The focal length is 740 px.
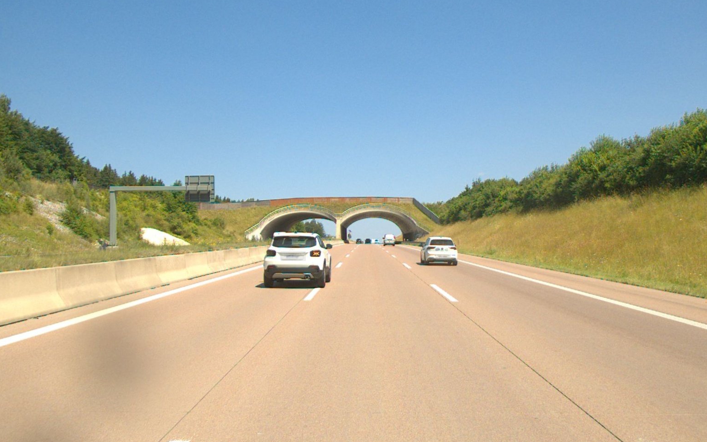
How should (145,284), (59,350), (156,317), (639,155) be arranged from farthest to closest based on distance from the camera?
(639,155), (145,284), (156,317), (59,350)

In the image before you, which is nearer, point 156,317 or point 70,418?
point 70,418

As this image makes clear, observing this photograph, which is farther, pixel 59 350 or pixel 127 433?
pixel 59 350

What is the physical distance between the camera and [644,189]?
2109 inches

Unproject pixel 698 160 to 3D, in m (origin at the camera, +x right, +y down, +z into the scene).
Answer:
(20.78, -3.47, 43.82)

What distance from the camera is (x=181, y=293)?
763 inches

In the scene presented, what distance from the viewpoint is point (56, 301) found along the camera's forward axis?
14637 millimetres

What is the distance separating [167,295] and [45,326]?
616 cm

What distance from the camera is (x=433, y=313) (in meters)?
14.6

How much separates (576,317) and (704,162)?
33767mm

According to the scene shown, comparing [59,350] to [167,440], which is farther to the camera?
[59,350]

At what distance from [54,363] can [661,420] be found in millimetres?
6695

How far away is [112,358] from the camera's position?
9.20 m

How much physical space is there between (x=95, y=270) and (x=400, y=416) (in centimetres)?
1247

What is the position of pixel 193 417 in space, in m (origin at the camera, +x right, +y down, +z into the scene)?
(-1.35, 1.58, 6.31)

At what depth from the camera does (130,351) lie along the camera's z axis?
32.0 ft

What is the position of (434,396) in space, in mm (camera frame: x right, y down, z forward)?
(784, 1613, 7089)

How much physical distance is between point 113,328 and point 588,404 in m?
8.13

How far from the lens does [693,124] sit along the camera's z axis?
51.1 meters

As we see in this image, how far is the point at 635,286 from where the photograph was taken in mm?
22467

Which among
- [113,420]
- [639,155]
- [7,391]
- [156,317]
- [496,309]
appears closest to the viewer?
[113,420]

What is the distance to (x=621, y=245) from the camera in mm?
37968

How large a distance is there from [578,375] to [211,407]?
4050 mm
